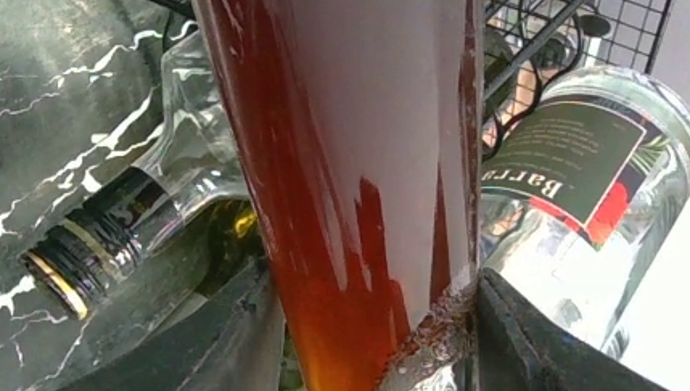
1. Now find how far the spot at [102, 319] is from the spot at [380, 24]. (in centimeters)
28.3 cm
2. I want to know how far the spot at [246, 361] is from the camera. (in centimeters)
11.0 cm
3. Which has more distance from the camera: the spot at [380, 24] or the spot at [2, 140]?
the spot at [2, 140]
